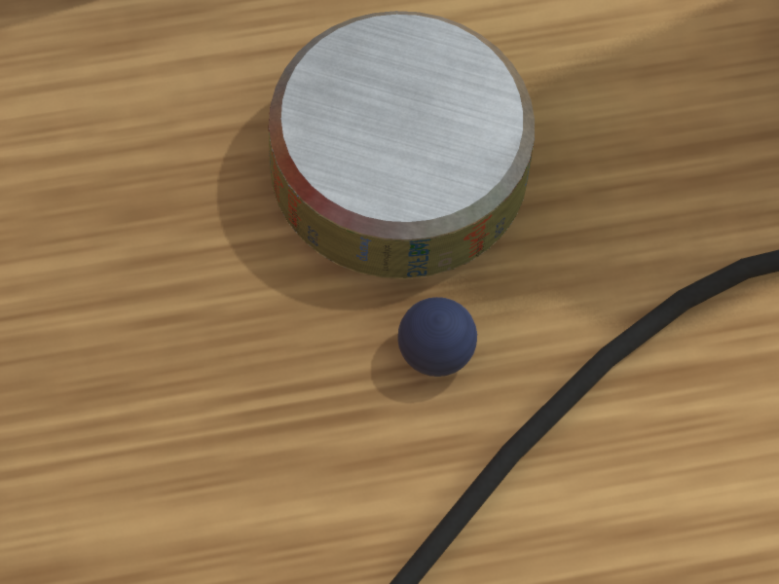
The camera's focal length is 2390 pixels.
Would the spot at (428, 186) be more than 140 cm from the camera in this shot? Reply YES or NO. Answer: NO
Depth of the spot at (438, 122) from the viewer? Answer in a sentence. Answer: That's 75.8 cm.
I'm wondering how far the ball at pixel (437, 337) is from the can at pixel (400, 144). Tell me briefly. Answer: About 6.4 cm apart.
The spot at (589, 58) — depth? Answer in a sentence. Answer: The depth is 81.3 cm.
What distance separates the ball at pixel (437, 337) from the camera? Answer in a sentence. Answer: It's about 73.7 cm away.
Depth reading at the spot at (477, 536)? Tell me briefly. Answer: Roughly 73.2 cm.
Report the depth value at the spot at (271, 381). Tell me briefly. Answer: 75.4 cm from the camera.
